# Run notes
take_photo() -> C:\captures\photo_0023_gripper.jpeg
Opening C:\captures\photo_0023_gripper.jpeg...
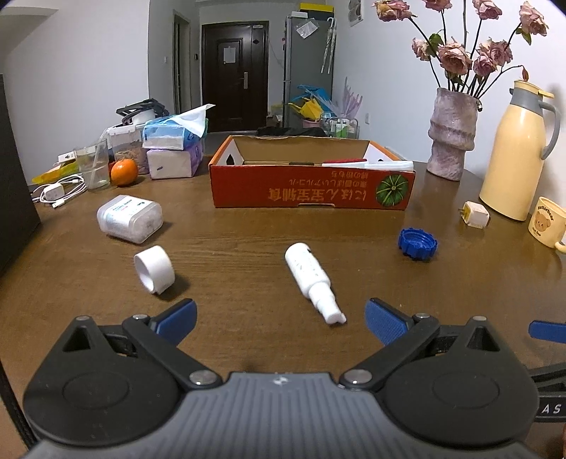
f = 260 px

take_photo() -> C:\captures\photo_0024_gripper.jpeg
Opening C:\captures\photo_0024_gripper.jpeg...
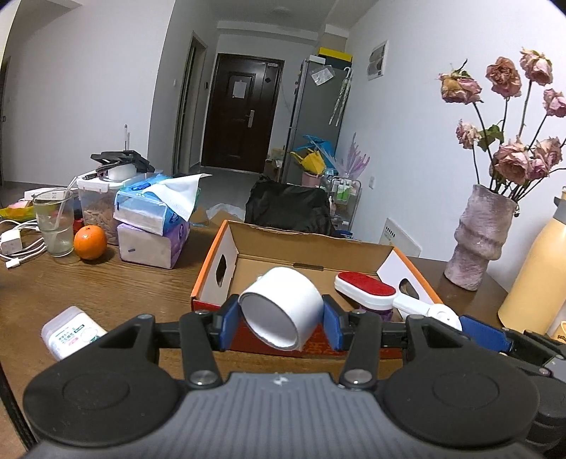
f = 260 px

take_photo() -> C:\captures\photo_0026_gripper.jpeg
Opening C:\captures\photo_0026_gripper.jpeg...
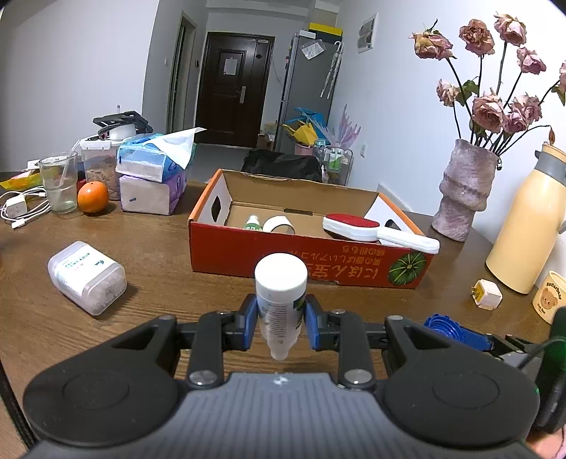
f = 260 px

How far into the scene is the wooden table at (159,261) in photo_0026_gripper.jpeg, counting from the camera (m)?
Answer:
0.324 m
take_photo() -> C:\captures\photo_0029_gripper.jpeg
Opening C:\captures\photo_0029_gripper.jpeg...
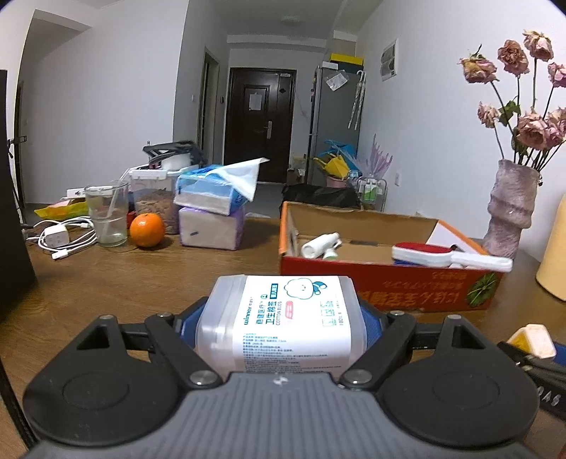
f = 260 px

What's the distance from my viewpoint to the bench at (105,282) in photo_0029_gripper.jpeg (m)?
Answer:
0.304 m
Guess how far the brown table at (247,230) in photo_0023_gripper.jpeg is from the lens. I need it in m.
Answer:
0.358 m
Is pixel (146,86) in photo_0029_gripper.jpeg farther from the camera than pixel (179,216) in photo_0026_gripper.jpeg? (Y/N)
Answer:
Y
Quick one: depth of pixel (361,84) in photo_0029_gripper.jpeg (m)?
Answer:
2.561 m
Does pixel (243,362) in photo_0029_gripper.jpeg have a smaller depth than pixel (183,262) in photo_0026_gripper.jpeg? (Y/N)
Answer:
Y
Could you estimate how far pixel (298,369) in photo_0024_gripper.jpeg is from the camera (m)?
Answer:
0.277 m
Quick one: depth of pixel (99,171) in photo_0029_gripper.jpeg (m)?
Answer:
2.428 m
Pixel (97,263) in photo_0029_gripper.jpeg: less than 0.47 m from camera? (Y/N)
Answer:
Y
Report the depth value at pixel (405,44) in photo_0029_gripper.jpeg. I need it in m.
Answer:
1.475 m
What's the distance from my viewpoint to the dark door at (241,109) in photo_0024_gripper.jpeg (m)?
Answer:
4.194 m
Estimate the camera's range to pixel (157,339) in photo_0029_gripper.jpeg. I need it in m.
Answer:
0.077 m
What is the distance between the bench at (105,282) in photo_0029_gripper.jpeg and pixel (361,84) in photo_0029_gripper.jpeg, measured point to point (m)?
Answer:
3.103 m
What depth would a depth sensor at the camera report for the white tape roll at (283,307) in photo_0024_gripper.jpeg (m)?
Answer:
0.123 m
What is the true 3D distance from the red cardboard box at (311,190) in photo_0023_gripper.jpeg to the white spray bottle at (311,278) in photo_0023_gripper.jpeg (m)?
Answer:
0.189 m
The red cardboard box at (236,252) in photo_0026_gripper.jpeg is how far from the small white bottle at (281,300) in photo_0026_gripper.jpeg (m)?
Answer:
0.196 m
